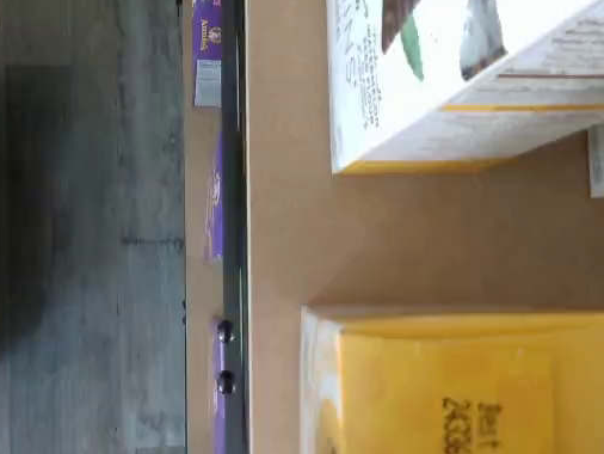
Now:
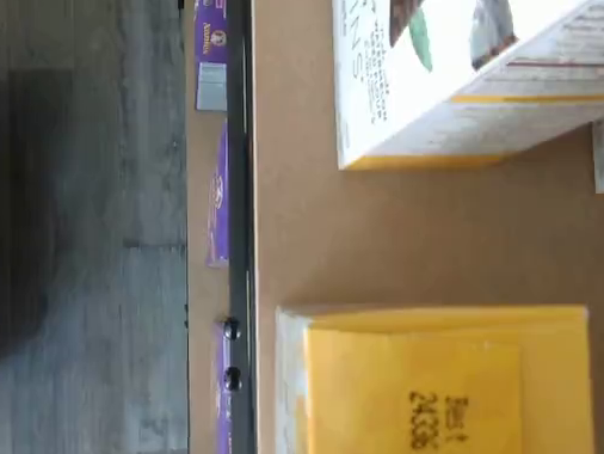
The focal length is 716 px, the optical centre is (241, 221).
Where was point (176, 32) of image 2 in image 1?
[174, 28]
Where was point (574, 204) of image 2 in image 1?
[569, 208]
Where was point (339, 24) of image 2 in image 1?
[333, 27]
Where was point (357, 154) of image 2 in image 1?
[350, 159]
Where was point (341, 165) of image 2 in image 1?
[335, 169]
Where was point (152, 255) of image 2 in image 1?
[150, 251]
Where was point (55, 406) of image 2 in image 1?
[53, 403]
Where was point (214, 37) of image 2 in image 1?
[211, 34]
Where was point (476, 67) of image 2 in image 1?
[467, 77]
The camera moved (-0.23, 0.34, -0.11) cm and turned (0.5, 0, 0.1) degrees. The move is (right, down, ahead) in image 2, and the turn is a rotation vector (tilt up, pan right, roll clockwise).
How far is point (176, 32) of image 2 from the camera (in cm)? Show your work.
In image 1: (174, 28)
Lens distortion: small
Corrected for the turn = (174, 28) rotated by (-0.5, 0, -0.1) degrees = (174, 35)
Shift in y = 35 - 32 = 3 px, too small to triangulate
Depth by eye ≈ 100.3 cm
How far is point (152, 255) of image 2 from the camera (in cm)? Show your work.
In image 1: (150, 251)
Lens distortion: small
Corrected for the turn = (150, 251) rotated by (-0.5, 0, -0.1) degrees = (150, 257)
Shift in x = 150 - 152 = -2 px, too small to triangulate
Depth by eye ≈ 96.7 cm
